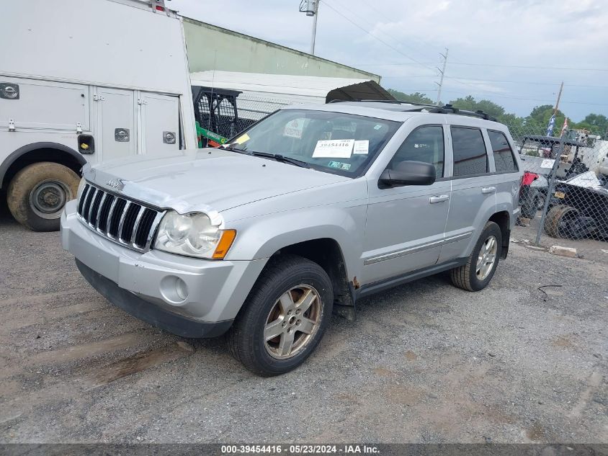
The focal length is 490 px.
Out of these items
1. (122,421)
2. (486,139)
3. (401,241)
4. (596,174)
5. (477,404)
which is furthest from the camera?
(596,174)

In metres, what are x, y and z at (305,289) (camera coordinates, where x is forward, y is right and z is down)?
(3.38, 0.01, 0.42)

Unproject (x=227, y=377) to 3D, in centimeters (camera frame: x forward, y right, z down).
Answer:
(332, -51, 101)

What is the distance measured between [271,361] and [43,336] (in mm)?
1705

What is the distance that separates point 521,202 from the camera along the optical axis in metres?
10.5

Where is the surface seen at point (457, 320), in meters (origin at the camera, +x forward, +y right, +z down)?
(4.77, 1.48, 0.89)

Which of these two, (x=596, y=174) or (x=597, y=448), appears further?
(x=596, y=174)

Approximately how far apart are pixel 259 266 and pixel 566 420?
7.57 ft

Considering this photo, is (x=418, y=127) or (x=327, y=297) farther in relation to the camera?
(x=418, y=127)

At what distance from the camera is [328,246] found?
352cm

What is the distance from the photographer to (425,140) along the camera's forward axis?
4.28 metres

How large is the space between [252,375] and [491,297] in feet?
10.7

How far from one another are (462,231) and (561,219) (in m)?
5.66

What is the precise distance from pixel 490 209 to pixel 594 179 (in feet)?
19.0

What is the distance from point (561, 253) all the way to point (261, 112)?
29.8ft

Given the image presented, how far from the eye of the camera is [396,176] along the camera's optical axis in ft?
12.0

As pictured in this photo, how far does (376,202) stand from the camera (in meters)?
3.66

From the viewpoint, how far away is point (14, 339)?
3.49 m

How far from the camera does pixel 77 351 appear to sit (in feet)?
11.2

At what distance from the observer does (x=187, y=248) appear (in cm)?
280

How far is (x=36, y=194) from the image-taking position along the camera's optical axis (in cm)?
599

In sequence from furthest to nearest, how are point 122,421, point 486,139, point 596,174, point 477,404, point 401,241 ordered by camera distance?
point 596,174, point 486,139, point 401,241, point 477,404, point 122,421
